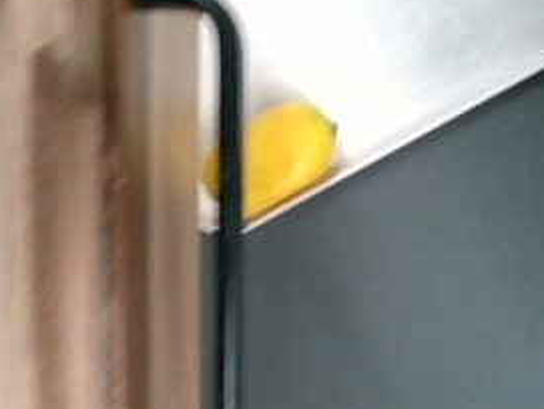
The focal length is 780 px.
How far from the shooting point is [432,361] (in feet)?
1.57

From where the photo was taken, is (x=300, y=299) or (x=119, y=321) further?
(x=300, y=299)

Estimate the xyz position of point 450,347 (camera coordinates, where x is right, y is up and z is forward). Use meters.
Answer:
(0.110, -0.089, 0.476)

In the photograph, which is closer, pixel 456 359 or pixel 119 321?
pixel 119 321

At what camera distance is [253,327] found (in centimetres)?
49.4

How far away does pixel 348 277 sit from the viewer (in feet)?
1.58

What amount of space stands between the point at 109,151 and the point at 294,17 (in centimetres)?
29.7

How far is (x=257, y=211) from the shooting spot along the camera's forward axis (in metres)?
0.45

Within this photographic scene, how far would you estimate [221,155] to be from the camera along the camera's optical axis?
216 mm

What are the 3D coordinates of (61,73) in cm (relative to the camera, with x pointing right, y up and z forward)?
(-4.6, 2.8, 16.9)

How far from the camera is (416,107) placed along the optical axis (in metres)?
0.46

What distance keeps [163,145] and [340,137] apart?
24.0cm

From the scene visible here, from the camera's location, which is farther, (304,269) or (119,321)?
(304,269)

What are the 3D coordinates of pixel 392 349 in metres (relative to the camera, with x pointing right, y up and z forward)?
(0.075, -0.091, 0.482)

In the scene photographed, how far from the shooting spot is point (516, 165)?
45.9 centimetres

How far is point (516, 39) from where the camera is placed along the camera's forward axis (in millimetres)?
451

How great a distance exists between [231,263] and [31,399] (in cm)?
7.4

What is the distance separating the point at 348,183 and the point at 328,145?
44mm

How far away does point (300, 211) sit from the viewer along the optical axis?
18.99 inches

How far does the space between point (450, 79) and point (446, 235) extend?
0.305 feet

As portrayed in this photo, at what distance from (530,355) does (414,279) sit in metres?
0.08
